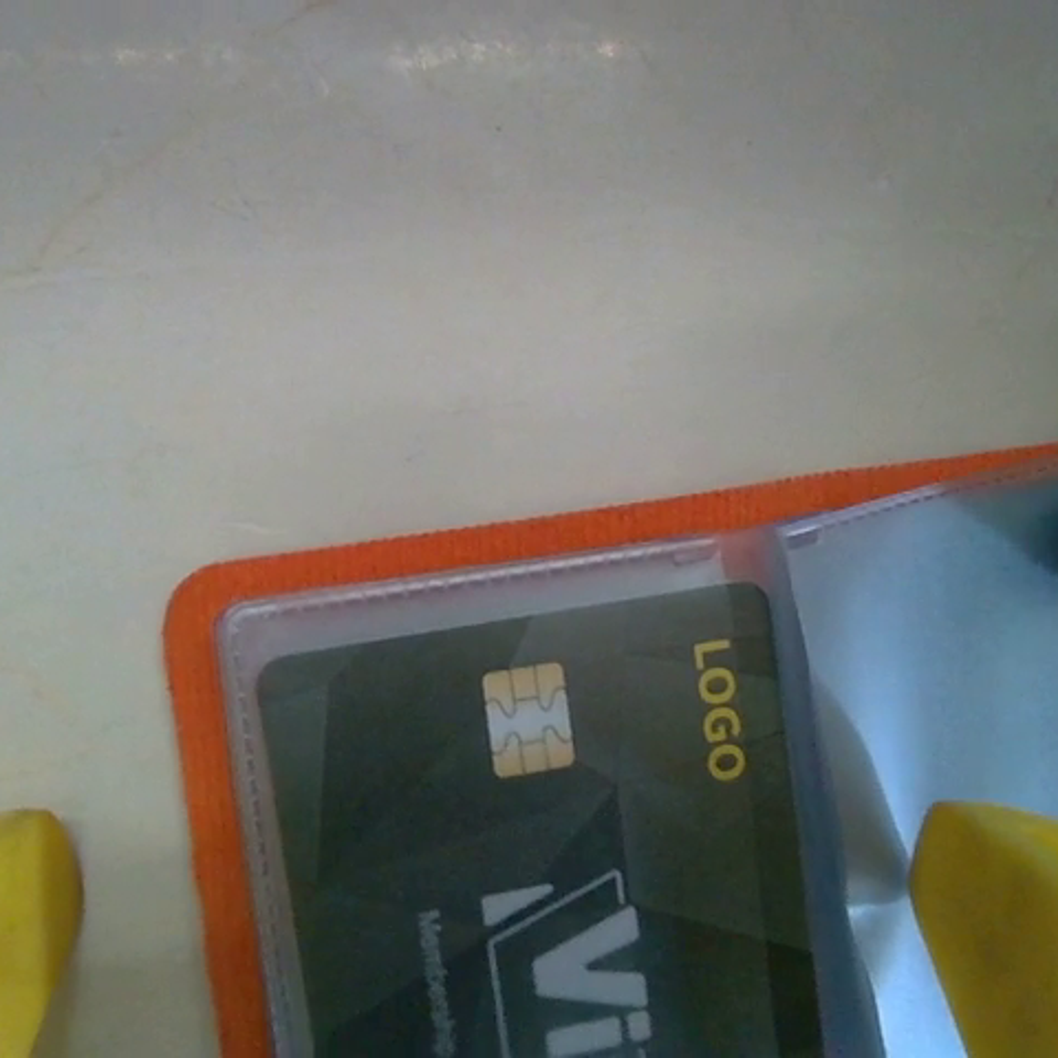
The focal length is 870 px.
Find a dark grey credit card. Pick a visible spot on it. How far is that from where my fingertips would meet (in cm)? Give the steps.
Where the fingertips would meet: at (489, 850), depth ≈ 9.4 cm
Dark grey credit card: at (541, 821), depth ≈ 9.5 cm
Forward = object depth - fingertip depth = 9.5 - 9.4 = 0.1 cm
Right of the fingertips ≈ 0.6 cm
Down from the fingertips ≈ -0.3 cm
Distance = sqrt(forward^2 + right^2 + down^2) = sqrt(0.1^2 + 0.6^2 + (-0.3)^2) = 0.7 cm
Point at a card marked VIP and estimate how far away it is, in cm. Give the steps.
Position in the image: (525, 699)
Edges: (521, 669), (535, 771)
Apparent size = sqrt((535 - 521)^2 + (771 - 669)^2) = 103 px
Physical size ≈ 1.1 cm
Distance from the camera = focal length * physical size / apparent size = 870 * 1.1 / 103 = 9.3 cm
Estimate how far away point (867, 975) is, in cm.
9.9
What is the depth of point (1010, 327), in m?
0.107
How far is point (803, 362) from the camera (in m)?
0.104
